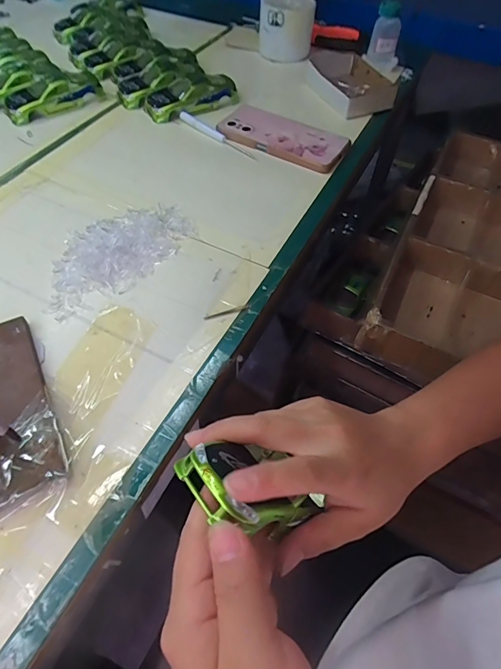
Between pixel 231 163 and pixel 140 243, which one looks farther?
pixel 231 163

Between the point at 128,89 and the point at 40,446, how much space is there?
0.489m

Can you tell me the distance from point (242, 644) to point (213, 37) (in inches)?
32.82

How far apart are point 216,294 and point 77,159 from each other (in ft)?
0.867

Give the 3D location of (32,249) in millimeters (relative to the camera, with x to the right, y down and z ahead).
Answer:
(-211, -82, 402)

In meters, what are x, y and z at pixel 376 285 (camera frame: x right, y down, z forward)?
(0.164, -0.064, 0.538)

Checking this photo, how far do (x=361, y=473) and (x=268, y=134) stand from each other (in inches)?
17.36

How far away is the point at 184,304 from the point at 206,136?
264mm

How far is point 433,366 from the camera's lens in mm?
416

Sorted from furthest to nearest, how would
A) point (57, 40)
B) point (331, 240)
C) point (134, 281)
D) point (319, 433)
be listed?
point (331, 240) > point (57, 40) > point (134, 281) > point (319, 433)

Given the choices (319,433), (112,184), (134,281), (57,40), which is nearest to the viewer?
(319,433)

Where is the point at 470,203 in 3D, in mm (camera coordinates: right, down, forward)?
(309, -184, 583)

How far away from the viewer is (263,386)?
892 mm

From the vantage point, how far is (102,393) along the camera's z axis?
0.318 m

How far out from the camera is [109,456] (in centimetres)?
28.9

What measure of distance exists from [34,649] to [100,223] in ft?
1.143

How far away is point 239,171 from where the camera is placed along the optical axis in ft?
1.589

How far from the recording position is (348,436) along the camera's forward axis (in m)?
0.229

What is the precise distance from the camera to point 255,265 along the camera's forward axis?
40.1cm

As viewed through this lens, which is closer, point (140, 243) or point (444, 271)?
point (140, 243)

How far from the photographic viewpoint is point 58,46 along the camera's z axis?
0.670 meters

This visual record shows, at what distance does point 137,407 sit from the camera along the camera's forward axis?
1.027 ft
